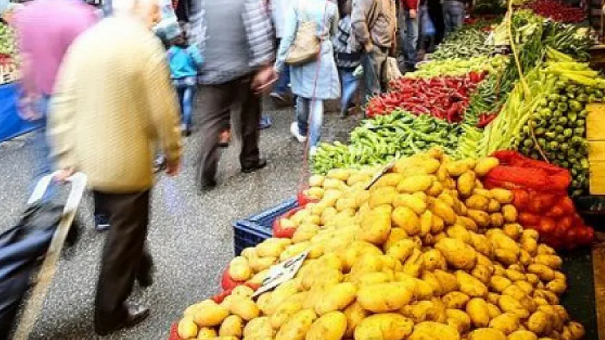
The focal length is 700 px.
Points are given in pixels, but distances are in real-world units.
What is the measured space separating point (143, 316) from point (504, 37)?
4.84m

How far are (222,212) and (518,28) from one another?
334 cm

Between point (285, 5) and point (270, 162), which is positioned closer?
point (270, 162)

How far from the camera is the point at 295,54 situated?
23.2ft

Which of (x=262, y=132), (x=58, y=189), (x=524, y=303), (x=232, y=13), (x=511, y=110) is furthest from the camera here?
(x=262, y=132)

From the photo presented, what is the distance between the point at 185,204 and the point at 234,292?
3.19 m

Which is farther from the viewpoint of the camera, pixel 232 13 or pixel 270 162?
pixel 270 162

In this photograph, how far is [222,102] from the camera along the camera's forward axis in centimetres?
624

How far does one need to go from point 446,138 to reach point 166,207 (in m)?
2.36

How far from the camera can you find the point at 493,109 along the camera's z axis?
19.5 ft

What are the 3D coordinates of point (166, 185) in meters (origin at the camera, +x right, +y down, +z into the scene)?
(-1.25, 0.14, 6.40)

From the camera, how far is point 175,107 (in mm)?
3605

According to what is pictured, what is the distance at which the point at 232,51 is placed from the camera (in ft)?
20.0

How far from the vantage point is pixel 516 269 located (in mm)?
3232

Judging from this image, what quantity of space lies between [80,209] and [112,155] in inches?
95.0

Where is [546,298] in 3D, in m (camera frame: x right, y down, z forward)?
(1.08, 0.57, 3.15)

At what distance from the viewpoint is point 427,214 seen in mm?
2875

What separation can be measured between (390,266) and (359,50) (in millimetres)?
6293

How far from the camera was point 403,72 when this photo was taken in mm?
11591

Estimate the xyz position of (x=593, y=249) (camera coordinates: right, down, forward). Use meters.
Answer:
(1.76, 0.48, 4.30)

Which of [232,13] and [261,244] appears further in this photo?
[232,13]

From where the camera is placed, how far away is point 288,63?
7174 millimetres

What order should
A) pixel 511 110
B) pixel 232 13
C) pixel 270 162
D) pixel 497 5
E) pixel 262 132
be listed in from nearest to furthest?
pixel 511 110 < pixel 232 13 < pixel 270 162 < pixel 262 132 < pixel 497 5
